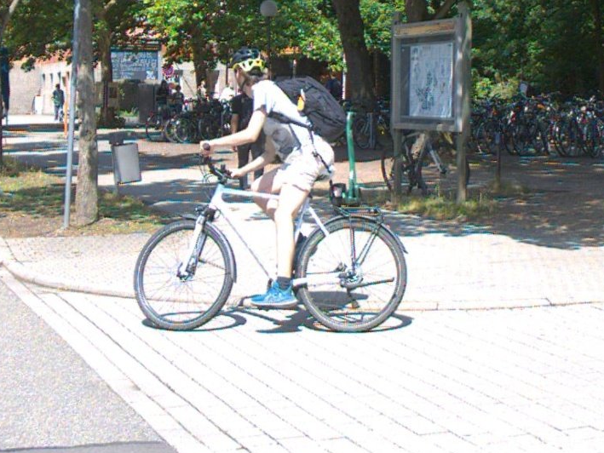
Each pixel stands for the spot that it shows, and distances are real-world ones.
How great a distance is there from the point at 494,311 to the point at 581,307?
58cm

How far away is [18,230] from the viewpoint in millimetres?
14509

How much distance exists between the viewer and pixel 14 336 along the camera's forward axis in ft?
28.9

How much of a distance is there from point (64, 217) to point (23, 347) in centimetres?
741

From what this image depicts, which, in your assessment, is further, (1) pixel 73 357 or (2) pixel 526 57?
(2) pixel 526 57

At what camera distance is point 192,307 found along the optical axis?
9.18 m

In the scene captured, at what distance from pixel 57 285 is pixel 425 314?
3.98 metres

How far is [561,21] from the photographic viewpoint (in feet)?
167

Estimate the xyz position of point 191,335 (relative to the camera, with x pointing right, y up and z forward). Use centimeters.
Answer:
(-71, -66, 887)

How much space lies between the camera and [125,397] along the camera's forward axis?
23.6 ft

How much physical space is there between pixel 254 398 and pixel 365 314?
5.81 ft

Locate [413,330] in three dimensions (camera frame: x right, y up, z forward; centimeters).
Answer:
(71, -63, 884)

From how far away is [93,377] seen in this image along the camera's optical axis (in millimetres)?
7681

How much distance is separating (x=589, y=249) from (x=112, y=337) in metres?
4.99

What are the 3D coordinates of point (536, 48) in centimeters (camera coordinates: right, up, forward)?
(916, 662, 5369)

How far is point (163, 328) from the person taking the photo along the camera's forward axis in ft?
30.1

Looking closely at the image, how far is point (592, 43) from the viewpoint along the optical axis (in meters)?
47.8

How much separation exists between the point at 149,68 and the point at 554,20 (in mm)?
25779

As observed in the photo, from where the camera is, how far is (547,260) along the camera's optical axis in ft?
38.0
